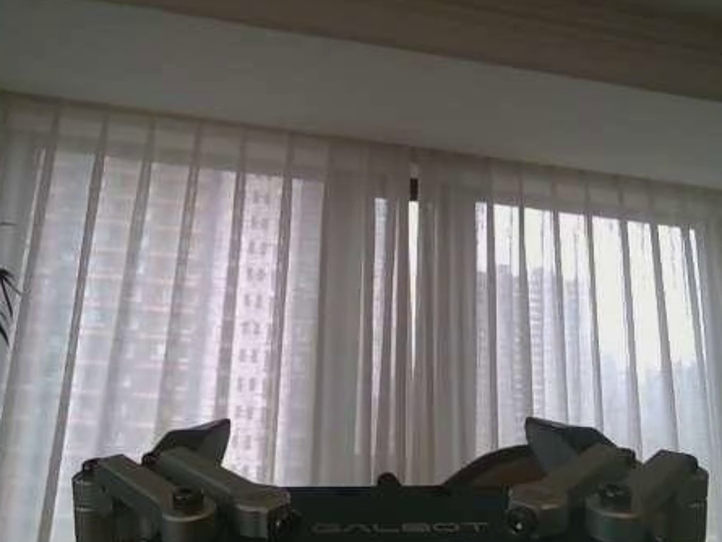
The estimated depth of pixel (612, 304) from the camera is 295cm.
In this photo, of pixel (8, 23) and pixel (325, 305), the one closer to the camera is pixel (8, 23).
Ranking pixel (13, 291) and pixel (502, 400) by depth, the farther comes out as pixel (502, 400).
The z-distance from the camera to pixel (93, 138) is 258cm.
